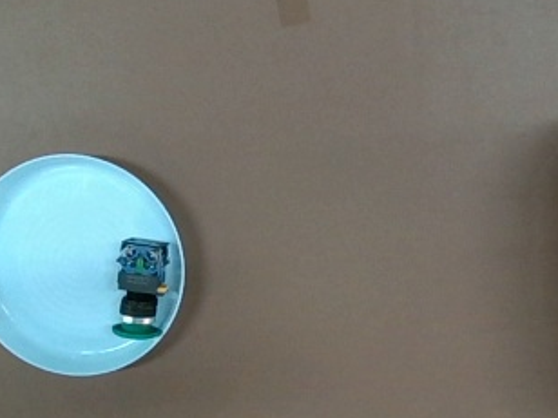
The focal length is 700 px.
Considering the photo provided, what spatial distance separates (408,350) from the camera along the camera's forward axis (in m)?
0.574

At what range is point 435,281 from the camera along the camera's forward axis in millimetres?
565

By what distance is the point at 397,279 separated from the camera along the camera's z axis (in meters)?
0.568

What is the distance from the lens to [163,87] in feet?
1.871

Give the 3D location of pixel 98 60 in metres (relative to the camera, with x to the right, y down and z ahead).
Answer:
(-0.144, -0.119, 0.573)

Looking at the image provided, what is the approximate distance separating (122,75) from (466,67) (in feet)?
0.895

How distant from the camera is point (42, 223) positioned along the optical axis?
591mm

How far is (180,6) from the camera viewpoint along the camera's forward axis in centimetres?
56.1

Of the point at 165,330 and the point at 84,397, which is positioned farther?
the point at 84,397

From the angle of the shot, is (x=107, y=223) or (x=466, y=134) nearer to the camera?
(x=466, y=134)

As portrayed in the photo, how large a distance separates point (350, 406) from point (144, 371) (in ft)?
0.584

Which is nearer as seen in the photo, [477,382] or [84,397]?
[477,382]

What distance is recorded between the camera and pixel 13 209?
0.592m

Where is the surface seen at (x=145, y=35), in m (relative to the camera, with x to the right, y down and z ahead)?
(-0.105, -0.138, 0.567)

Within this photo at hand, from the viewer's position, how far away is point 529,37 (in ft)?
1.760

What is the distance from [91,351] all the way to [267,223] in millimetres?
186

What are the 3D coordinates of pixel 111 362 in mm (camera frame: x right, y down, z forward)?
(-139, 128, 584)

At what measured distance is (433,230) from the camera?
561mm

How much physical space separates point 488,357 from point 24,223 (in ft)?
1.313

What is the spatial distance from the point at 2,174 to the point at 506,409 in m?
0.463

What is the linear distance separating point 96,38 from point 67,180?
0.116 metres
